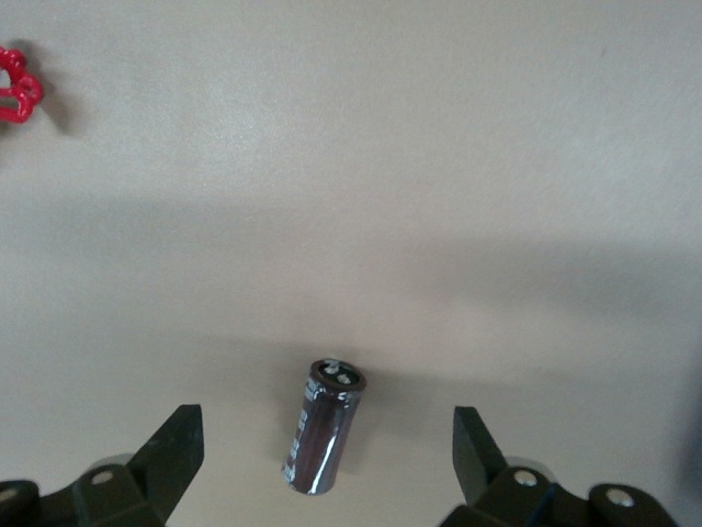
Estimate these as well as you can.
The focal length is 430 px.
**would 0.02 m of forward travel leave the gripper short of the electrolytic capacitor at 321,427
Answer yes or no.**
yes

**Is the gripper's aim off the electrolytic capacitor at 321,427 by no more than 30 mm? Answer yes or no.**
yes

